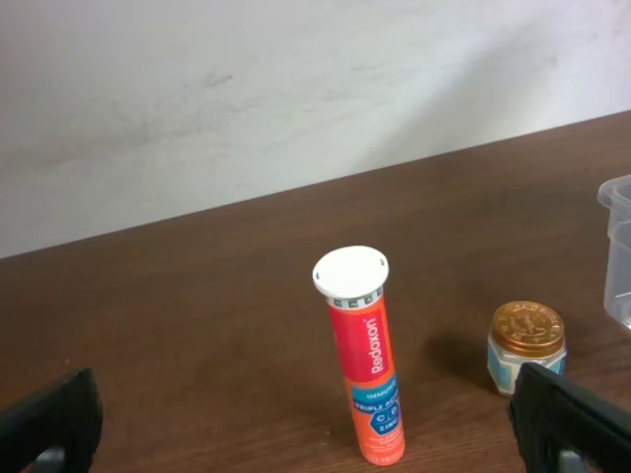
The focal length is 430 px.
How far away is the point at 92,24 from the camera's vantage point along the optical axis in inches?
19.54

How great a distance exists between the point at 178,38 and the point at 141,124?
4.69 inches

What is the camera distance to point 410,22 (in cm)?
53.7

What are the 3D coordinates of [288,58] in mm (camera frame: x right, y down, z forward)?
(-34, -225, 539)

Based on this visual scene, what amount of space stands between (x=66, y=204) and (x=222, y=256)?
0.271 m

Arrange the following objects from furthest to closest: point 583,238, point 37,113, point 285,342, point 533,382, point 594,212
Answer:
point 37,113 > point 594,212 > point 583,238 > point 285,342 > point 533,382

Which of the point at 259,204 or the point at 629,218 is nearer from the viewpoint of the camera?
the point at 629,218

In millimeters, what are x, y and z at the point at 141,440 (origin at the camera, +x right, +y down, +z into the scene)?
(-123, 144, 298)

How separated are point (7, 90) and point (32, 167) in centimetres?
10.0

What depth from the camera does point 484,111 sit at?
0.605 meters

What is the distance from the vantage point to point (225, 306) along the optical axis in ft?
1.359

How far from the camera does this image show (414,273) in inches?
15.78

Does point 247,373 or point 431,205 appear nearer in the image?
point 247,373

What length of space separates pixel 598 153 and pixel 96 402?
0.614 metres

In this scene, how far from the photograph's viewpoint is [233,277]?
0.456 metres

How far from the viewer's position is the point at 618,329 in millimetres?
300

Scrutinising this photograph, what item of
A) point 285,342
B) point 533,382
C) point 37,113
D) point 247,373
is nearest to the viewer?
point 533,382

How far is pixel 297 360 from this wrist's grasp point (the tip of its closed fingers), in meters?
0.249

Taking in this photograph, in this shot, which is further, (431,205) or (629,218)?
(431,205)

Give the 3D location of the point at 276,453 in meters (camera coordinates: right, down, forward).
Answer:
(-0.025, 0.138, 0.269)

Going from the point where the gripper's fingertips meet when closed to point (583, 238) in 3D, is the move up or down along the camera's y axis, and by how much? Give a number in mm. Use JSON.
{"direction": "up", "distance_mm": 32}

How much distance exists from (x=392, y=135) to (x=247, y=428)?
446 millimetres

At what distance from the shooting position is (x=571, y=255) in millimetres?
379

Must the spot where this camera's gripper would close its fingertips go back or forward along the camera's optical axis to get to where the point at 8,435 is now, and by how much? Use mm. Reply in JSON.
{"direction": "back", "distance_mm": 29}

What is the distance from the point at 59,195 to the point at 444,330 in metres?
0.541

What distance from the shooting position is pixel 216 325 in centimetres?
39.3

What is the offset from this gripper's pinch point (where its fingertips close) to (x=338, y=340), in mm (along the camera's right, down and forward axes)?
(12, 14, 101)
